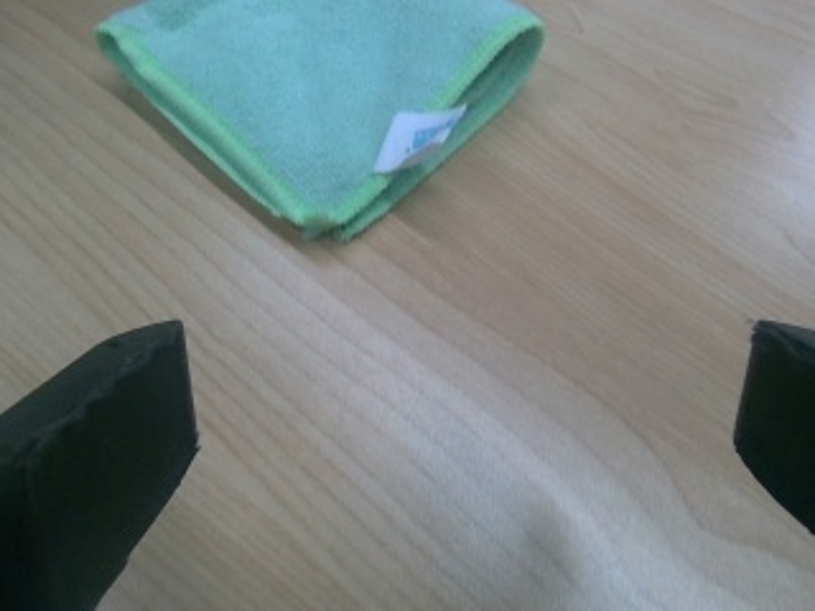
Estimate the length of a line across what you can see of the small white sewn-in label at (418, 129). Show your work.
True size: about 1.5 cm
Opposite edges: (417, 113), (422, 159)
Size in pixels = sqrt((422 - 417)^2 + (159 - 113)^2) = 46 px
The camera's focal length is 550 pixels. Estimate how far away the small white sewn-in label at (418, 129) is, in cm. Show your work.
Distance = focal length * true size / size in pixels = 550 * 1.5 / 46 = 17.9 cm
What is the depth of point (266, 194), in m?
0.185
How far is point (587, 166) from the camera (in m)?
0.208
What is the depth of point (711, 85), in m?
0.233
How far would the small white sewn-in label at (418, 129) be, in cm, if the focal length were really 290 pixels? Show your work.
Distance = focal length * true size / size in pixels = 290 * 1.5 / 46 = 9.5 cm
